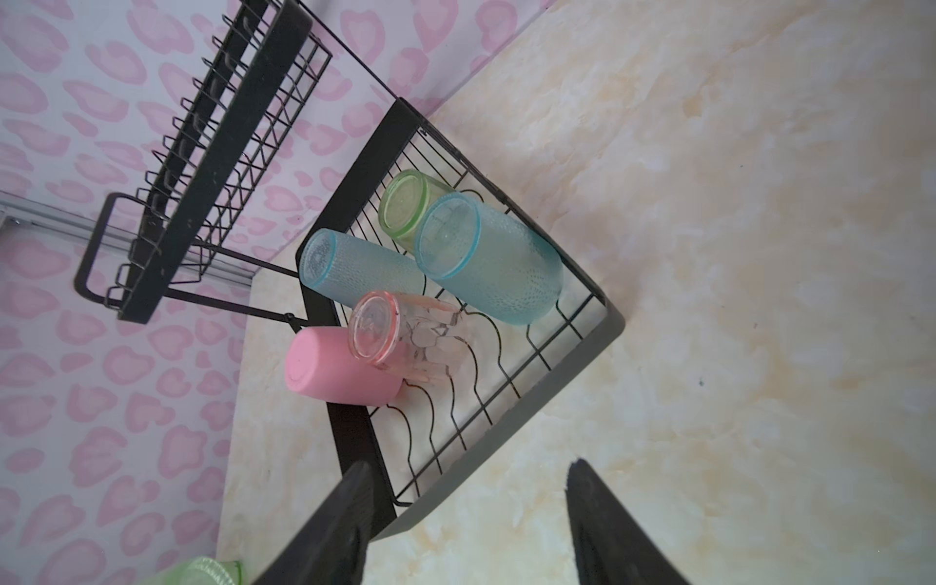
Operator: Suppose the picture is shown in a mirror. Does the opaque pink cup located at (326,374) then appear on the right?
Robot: Yes.
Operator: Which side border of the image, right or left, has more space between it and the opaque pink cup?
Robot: Right.
